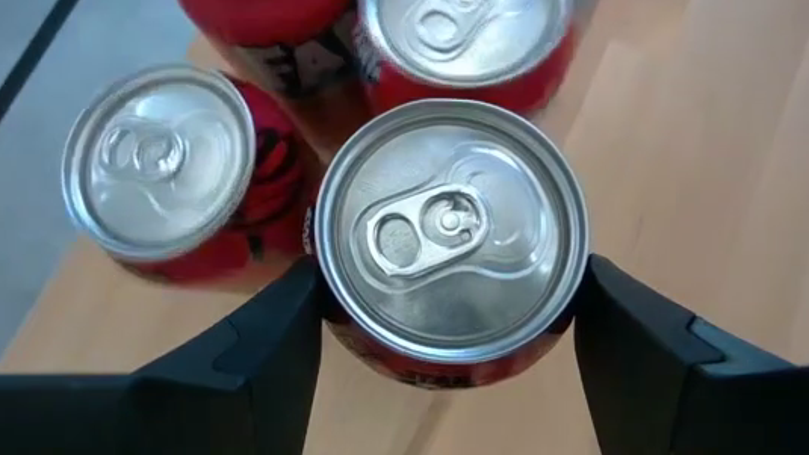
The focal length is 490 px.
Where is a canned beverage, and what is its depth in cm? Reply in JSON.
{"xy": [189, 182], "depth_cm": 12.9}
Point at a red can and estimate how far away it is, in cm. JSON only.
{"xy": [464, 35], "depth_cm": 12.9}
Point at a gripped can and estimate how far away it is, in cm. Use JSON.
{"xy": [448, 219], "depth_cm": 9.7}
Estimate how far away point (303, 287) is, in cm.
8.7
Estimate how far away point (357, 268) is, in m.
0.097
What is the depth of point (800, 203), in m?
0.359
